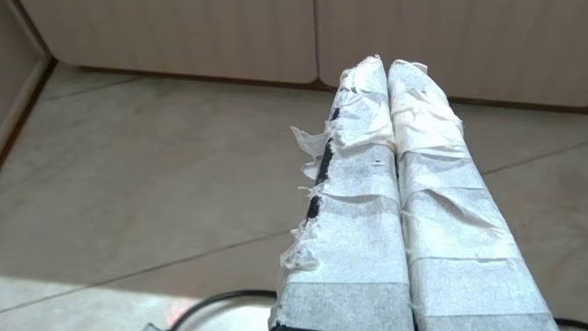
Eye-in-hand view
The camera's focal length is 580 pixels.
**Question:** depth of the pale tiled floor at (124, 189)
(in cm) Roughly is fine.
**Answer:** 88

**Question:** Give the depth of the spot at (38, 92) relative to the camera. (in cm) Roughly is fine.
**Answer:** 97

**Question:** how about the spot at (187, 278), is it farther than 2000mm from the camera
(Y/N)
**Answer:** N

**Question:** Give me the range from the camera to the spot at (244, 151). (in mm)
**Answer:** 896

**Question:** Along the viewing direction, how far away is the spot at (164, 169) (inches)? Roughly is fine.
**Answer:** 35

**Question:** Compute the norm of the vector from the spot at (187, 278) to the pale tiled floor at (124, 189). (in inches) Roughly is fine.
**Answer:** 7

